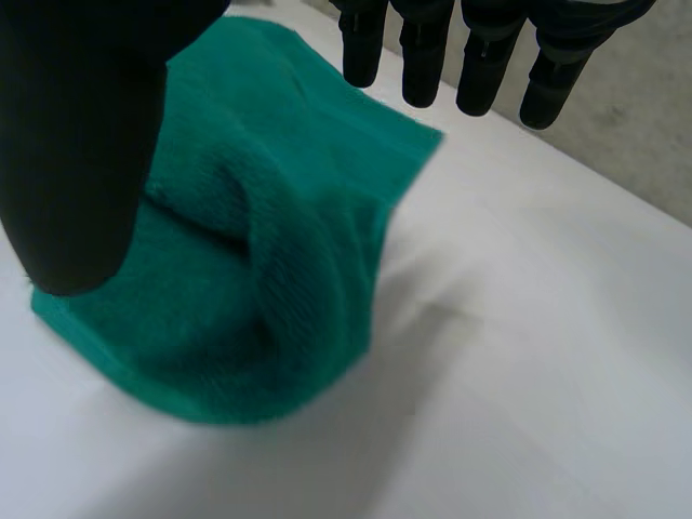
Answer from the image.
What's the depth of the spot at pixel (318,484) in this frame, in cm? roughly 14.7 centimeters
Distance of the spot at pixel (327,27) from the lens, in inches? roughly 27.9 inches
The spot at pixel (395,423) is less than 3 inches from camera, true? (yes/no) no
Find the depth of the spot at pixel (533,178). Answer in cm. roughly 47.1 centimeters
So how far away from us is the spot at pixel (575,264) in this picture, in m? roughly 0.343 meters
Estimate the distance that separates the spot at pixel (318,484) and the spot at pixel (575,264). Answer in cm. roughly 28.7 centimeters
